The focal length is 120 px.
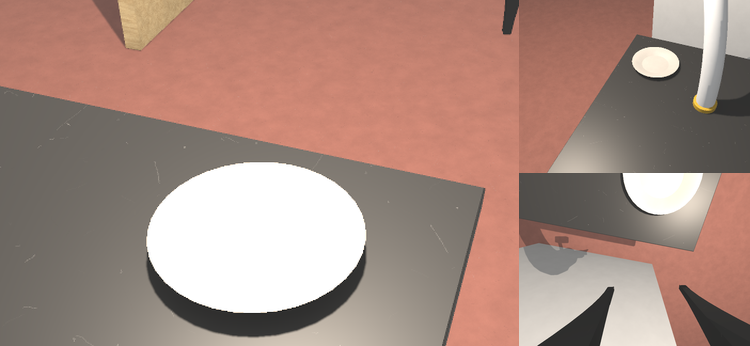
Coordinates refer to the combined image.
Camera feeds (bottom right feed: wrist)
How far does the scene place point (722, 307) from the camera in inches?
51.45

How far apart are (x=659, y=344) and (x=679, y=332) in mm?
1246

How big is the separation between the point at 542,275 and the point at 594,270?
278mm

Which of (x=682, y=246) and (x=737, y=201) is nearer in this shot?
(x=682, y=246)

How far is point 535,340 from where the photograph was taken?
0.36 m

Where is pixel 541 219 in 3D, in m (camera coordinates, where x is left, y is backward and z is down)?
(0.294, -0.386, -0.127)

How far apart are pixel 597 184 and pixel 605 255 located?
84.0 centimetres

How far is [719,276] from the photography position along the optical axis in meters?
1.19

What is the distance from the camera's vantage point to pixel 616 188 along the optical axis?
352 mm

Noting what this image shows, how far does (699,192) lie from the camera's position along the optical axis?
35.0 centimetres

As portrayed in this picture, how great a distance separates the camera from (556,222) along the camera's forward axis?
0.39 metres

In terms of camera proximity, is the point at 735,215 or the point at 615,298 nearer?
the point at 615,298

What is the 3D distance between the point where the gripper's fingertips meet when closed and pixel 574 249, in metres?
1.17

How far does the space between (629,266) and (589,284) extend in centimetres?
39.4

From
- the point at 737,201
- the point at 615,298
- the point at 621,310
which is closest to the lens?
the point at 621,310

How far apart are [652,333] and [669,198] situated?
0.46 m

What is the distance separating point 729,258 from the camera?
44.56 inches

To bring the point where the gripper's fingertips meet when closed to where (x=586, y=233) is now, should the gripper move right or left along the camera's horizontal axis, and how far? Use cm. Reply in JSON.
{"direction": "left", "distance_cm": 43.9}

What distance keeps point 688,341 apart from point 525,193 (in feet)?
6.26

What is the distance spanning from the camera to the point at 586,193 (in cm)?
35.9

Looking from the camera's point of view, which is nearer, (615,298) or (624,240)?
(615,298)

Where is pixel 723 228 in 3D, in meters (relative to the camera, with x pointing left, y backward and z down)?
(-0.761, -1.047, -0.264)

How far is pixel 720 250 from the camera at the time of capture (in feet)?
3.64

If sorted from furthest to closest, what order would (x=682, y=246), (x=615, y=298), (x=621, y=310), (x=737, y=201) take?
(x=737, y=201) → (x=615, y=298) → (x=621, y=310) → (x=682, y=246)

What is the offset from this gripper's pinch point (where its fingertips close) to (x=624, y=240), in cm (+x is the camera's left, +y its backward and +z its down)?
(10.2, -97.9, -19.7)

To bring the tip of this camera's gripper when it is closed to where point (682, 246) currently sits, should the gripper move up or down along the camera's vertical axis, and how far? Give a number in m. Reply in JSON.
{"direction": "up", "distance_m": 0.070}

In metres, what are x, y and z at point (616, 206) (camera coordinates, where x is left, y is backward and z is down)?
(0.055, -0.367, -0.161)
